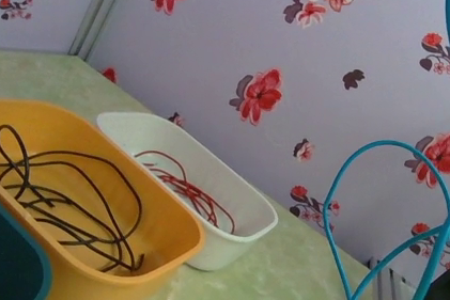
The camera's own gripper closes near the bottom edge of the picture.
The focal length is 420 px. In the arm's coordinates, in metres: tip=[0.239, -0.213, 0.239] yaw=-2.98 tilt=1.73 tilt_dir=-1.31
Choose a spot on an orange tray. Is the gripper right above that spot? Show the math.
Orange tray: at (102, 290)
Spot straight below the gripper: below the image
Gap right in the image: about -0.046 m
Gap up in the image: about 0.175 m
Image right, in the arm's axes = (cos(yaw), sin(yaw)) = (cos(-2.98), sin(-2.98)) = (-0.987, -0.161)
Image up, in the arm's axes = (-sin(yaw), cos(yaw)) = (0.161, -0.987)
Move = gap right * image right + gap up * image up = -0.046 * (-0.987, -0.161) + 0.175 * (0.161, -0.987) = (0.074, -0.165) m
New position = tip + move = (0.239, -0.213) + (0.074, -0.165) = (0.313, -0.378) m
Length of the move = sqrt(0.074^2 + (-0.165)^2) = 0.181 m
Lined up (within 0.02 m)? 0.181 >= 0.02, so no
